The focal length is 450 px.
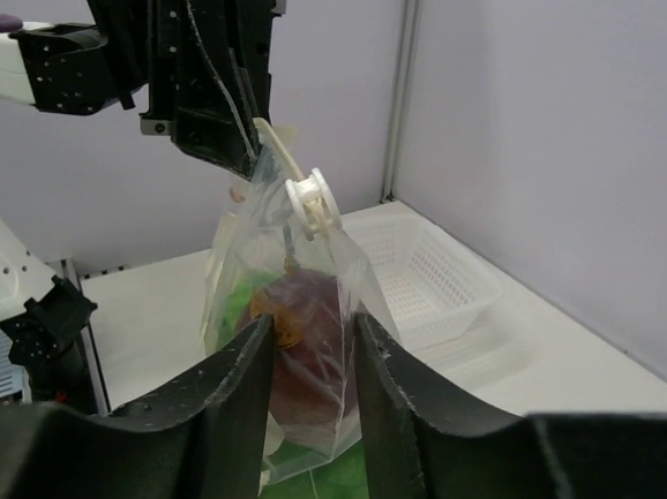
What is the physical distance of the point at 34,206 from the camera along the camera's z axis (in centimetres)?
75.3

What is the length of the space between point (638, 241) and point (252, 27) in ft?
2.14

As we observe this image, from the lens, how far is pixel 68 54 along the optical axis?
318 mm

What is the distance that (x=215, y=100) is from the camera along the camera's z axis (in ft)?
0.83

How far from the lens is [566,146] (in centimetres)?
72.7

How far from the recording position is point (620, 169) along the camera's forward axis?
0.66 metres

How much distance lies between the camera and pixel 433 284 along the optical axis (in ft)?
2.54

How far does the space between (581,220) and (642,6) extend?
30.1 centimetres

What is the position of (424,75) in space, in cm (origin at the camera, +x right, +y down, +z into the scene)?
(19.0, -36.5, 95.9)

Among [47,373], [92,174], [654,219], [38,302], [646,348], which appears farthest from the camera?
[92,174]

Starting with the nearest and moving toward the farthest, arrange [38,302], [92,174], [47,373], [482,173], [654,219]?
[38,302] < [47,373] < [654,219] < [92,174] < [482,173]

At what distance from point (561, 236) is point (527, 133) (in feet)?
0.61

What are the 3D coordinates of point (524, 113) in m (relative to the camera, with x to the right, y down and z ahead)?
(0.324, -0.231, 0.776)

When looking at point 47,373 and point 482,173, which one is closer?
point 47,373

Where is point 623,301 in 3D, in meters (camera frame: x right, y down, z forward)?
(0.450, 0.081, 0.702)

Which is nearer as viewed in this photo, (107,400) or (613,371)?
(107,400)

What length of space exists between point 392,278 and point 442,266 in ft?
0.33

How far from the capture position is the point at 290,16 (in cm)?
82.1

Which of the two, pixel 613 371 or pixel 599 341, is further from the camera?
pixel 599 341

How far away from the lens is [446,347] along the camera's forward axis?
0.69 metres

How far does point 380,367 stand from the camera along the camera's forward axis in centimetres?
10.0

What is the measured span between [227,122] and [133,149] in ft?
2.07

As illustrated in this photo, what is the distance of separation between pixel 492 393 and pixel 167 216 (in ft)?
2.17
